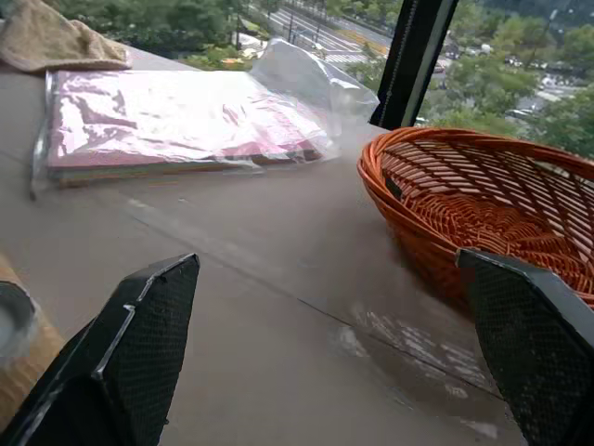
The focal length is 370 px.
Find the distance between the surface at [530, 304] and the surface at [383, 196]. Around 205 millimetres
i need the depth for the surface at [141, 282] Around 77 millimetres
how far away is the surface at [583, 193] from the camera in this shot Around 330 millimetres
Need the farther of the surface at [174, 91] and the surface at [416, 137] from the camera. The surface at [174, 91]
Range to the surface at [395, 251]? Around 314 millimetres
